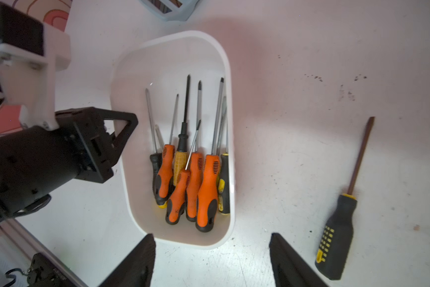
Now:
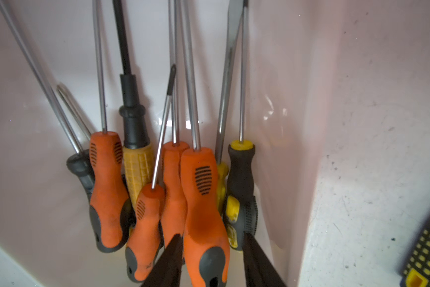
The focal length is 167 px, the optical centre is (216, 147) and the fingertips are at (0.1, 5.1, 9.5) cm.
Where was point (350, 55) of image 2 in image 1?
[279, 128]
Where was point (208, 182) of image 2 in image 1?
[217, 168]
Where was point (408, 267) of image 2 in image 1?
[318, 249]
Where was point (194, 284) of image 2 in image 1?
[199, 221]
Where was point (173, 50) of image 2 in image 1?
[198, 115]
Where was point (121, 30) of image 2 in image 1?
[186, 106]
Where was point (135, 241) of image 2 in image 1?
[173, 195]
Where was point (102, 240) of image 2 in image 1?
[159, 193]
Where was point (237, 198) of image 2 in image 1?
[224, 180]
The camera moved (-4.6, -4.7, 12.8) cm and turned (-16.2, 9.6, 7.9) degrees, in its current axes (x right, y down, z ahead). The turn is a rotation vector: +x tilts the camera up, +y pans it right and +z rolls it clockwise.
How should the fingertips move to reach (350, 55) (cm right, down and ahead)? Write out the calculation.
Same point in image 1: (279, 128)
Lens distortion: small
With the camera's turn undone = (279, 128) rotated by (16.2, -9.6, -7.9) degrees = (246, 72)
Shift in x = 246 − 350 = -104 px
Pixels from centre = 246 − 216 = 30 px
Depth = (focal length × move right − pixels from centre × move ahead) / shift = (167 × (-4.6) − 30 × 12.8) / (-104) = (-768.2 − 384) / (-104) = -1152.2 / (-104) = 11.1 cm
Right of the camera ≈ 8.9 cm
Down from the camera ≈ -5.7 cm
From the fingertips = (right, down, depth) − fingertips = (8.9, -5.7, 11.1) − (0.1, 5.1, 9.5) = (8.8, -10.8, 1.6) cm
Between the fingers? no
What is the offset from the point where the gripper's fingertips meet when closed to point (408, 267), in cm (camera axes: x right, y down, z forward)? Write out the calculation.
Same point in image 1: (318, 249)
Lens distortion: small
With the camera's turn undone = (318, 249) rotated by (16.2, -9.6, -7.9) degrees = (282, 177)
Shift in x = 282 − 408 = -126 px
Pixels from centre = 282 − 216 = 66 px
Depth = (focal length × move right − pixels from centre × move ahead) / shift = (167 × (-4.6) − 66 × 12.8) / (-126) = (-768.2 − 844.8) / (-126) = -1613 / (-126) = 12.8 cm
Right of the camera ≈ 14.8 cm
Down from the camera ≈ 8.6 cm
From the fingertips = (right, down, depth) − fingertips = (14.8, 8.6, 12.8) − (0.1, 5.1, 9.5) = (14.7, 3.5, 3.3) cm
Between the fingers? no
